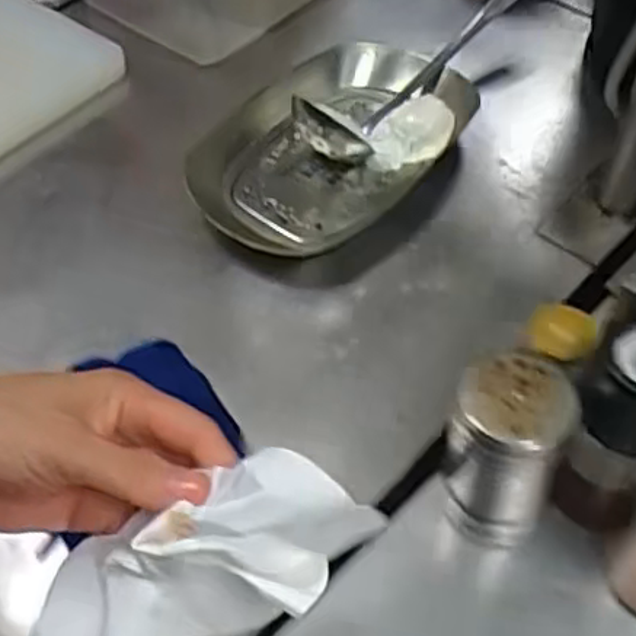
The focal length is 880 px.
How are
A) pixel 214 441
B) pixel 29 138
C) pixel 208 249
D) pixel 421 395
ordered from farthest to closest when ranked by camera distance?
pixel 29 138
pixel 208 249
pixel 421 395
pixel 214 441

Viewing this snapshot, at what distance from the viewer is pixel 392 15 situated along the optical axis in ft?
2.77

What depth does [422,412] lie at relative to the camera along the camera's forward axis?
1.799ft

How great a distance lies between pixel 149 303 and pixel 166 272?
0.03 meters

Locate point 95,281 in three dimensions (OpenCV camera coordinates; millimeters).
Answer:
(-162, -26, 637)

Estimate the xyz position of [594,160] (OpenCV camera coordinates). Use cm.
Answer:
(21.2, -12.1, 68.5)

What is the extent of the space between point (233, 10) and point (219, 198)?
0.22 meters

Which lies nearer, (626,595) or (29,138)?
(626,595)

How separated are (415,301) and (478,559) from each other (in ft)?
0.57

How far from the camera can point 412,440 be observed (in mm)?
549

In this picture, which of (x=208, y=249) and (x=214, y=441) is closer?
(x=214, y=441)

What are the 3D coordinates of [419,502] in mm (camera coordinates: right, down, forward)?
(61, 112, 537)

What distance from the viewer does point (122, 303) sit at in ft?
2.05

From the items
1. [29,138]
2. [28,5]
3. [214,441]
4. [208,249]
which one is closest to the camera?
[214,441]

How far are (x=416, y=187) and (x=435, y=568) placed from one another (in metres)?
0.29

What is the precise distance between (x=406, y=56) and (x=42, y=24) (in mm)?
331

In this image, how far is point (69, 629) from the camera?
0.34 metres

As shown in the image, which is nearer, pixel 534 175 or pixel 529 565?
pixel 529 565

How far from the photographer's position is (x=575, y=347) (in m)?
0.49

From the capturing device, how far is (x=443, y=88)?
28.11 inches

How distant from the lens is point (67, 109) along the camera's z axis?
733mm

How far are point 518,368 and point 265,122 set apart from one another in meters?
0.35

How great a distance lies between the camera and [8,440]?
1.046 feet
